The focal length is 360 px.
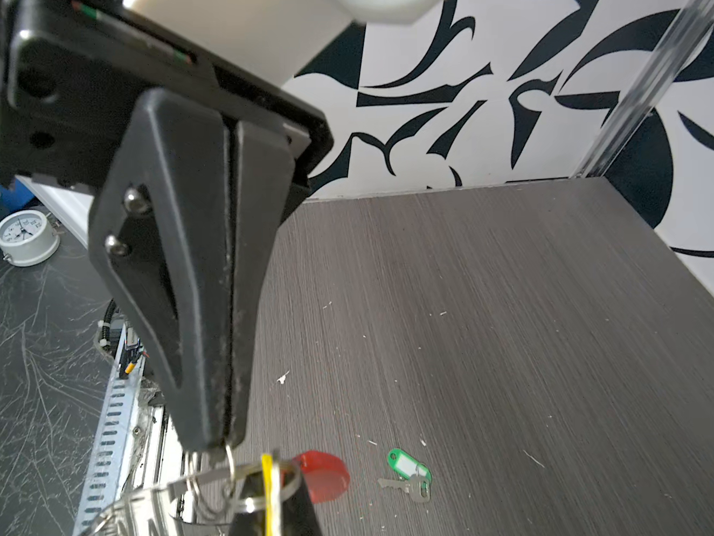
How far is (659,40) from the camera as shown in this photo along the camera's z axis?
2.276 ft

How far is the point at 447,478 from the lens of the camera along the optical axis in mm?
424

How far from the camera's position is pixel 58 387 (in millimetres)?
395

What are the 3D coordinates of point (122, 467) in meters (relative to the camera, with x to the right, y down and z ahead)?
(-0.267, 0.215, 0.360)

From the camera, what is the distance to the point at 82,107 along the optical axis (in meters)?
0.076

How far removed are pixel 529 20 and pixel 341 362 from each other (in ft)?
1.788

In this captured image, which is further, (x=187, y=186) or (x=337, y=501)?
(x=337, y=501)

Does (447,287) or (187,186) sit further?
(447,287)

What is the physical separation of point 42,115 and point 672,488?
60.6cm

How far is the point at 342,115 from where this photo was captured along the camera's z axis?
646 millimetres

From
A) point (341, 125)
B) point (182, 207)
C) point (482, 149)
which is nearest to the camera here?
point (182, 207)

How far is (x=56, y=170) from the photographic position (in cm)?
9.3

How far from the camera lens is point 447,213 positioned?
689 millimetres

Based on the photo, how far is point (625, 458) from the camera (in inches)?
18.61

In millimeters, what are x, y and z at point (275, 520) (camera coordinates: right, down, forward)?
(-16, 47, 69)

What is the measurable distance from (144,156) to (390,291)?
1.652 ft

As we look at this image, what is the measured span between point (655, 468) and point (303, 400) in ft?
1.256

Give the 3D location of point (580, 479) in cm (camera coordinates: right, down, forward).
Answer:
(23.0, 21.3, 44.9)

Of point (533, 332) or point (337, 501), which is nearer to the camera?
point (337, 501)

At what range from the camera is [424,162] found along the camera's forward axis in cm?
76.1

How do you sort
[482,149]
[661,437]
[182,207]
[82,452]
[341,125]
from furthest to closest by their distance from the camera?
[482,149], [341,125], [661,437], [82,452], [182,207]

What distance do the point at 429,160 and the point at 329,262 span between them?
31.0 cm

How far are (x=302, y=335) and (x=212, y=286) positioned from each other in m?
0.432
